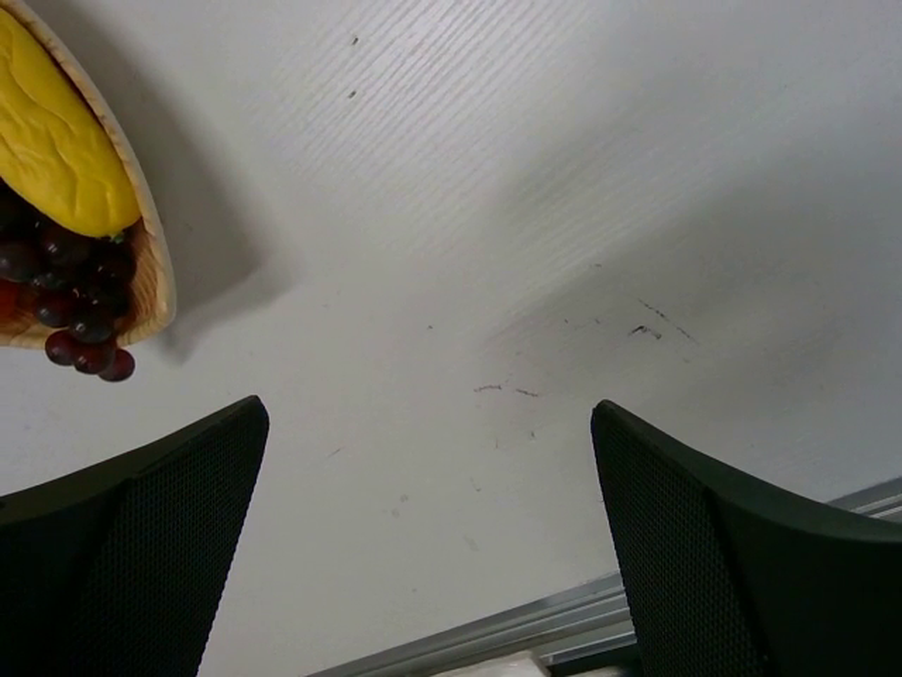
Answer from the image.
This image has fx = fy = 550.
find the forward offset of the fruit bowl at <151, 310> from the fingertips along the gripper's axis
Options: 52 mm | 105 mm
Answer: 105 mm
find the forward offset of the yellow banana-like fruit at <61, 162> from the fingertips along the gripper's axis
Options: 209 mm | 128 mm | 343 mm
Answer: 128 mm
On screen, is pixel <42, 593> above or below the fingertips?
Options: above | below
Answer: below
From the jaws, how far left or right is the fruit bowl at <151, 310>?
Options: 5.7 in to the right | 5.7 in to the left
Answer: 5.7 in to the left
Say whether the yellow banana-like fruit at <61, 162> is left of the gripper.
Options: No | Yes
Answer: Yes
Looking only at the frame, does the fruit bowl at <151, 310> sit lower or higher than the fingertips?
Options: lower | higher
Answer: higher
